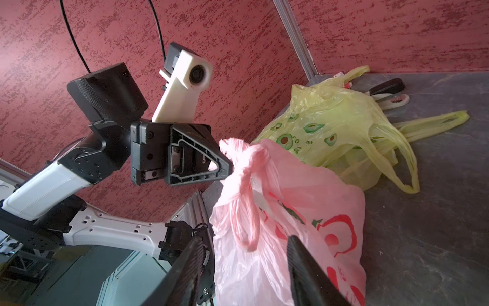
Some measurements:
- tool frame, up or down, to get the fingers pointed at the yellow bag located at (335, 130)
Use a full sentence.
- To aim directly at the yellow bag located at (335, 130), the end effector must shift, in its own frame, down.
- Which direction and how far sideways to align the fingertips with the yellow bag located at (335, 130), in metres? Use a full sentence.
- Measured sideways from the fingers, the position of the yellow bag located at (335, 130) is 0.245 meters right.
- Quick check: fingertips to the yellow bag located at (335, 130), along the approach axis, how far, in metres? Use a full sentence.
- The approach depth from the fingertips to the yellow bag located at (335, 130) is about 0.368 meters.
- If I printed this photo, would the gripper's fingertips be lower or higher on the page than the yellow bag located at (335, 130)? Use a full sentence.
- In the photo, the gripper's fingertips appear lower than the yellow bag located at (335, 130).
